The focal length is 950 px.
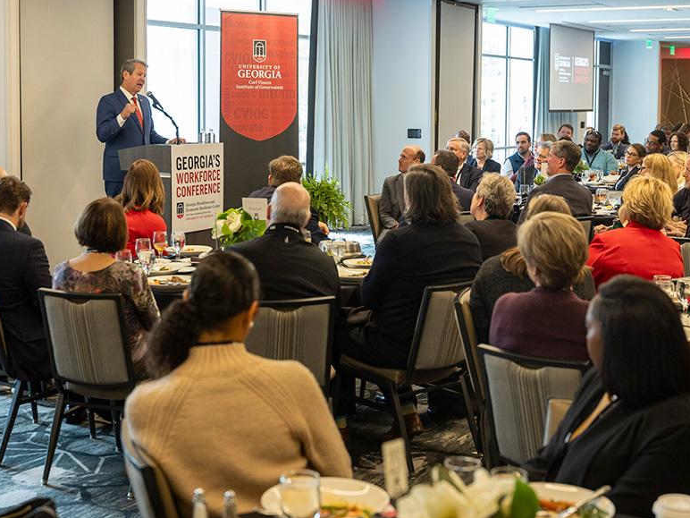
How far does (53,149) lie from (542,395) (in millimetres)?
6017

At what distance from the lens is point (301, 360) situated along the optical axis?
12.6 feet

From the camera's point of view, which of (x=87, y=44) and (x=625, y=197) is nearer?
(x=625, y=197)

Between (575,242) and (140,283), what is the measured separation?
1.81m

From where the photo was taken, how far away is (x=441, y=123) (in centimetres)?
1317

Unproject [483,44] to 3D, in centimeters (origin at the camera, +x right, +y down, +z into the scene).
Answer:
(242, -373, 1646)

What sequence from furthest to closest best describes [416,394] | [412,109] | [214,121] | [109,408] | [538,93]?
[538,93]
[412,109]
[214,121]
[416,394]
[109,408]

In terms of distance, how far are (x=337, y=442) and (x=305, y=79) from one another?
35.1ft

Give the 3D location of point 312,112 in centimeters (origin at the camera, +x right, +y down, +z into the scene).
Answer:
(-34, -152, 983)

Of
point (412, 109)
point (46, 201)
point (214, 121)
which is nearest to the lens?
point (46, 201)

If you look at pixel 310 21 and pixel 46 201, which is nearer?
pixel 46 201

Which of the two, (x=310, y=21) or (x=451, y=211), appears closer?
(x=451, y=211)

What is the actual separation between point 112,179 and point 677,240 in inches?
171

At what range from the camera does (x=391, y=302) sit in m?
4.28

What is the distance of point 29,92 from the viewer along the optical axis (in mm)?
7592

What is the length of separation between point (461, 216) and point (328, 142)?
5.70 metres

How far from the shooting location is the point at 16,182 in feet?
14.8

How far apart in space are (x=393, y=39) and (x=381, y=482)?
971 cm

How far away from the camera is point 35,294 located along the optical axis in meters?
4.29

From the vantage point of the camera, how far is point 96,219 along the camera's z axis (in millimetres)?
3846

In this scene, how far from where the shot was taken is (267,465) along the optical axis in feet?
6.61

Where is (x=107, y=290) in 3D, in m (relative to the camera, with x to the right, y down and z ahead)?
(-0.96, 0.13, 3.87)

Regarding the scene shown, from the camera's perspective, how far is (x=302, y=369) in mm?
2058
